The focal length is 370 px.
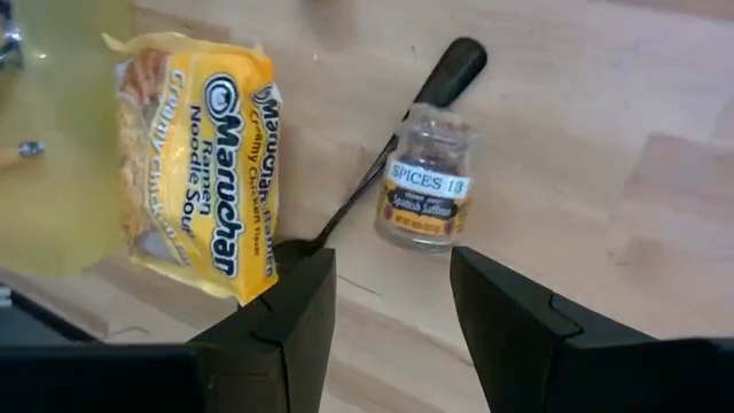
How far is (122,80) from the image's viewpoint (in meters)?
0.202

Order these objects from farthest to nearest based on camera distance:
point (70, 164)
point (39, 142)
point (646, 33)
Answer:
point (39, 142), point (70, 164), point (646, 33)

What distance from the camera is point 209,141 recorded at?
17.8 cm

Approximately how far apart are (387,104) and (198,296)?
19.3 cm

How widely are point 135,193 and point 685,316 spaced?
27.8 cm

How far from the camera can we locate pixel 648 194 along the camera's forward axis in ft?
0.521

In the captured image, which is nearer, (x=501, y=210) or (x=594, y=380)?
(x=594, y=380)

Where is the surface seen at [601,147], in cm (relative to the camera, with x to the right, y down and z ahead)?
(10.3, -2.4, 16.1)

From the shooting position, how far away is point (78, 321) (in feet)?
1.084

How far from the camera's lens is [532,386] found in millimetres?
70

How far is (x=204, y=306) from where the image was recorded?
26.9 cm

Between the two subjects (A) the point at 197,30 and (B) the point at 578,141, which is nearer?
(B) the point at 578,141

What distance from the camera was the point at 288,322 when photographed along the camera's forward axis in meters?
0.065

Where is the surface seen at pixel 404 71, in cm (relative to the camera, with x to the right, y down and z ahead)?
(1.9, -6.5, 18.3)

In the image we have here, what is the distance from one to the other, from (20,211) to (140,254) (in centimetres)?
18.8

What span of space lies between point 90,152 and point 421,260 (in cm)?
19.6

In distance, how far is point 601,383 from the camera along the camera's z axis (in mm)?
52

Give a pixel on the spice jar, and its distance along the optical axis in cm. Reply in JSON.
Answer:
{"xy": [424, 192], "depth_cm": 15.2}
